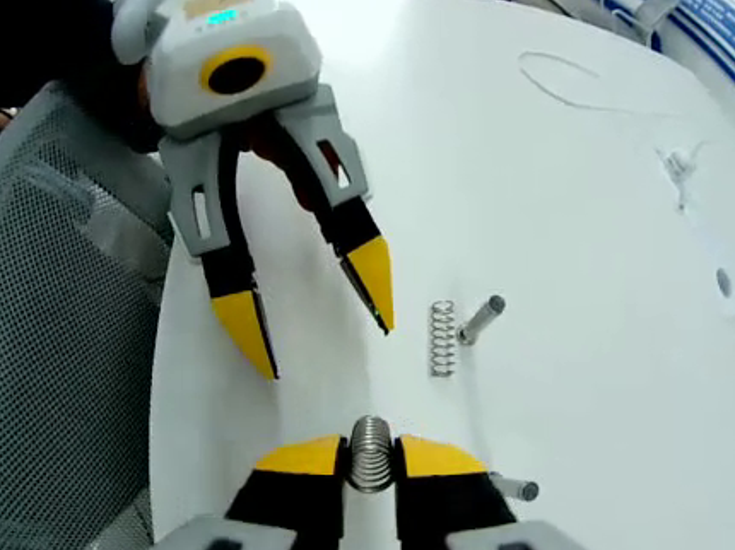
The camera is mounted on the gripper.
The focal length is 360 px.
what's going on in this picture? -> two grippers with yellow tips are over a white table, one holding a small metal coil, with another coil and a couple of metal pins lying nearby.
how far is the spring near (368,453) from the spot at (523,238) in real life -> 241 millimetres
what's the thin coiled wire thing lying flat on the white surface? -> a metal spring
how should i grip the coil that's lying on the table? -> pinch it gently across its sides so it doesn't bend or shoot away.
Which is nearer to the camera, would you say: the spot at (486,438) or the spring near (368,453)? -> the spring near (368,453)
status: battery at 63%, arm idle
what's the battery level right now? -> 63%
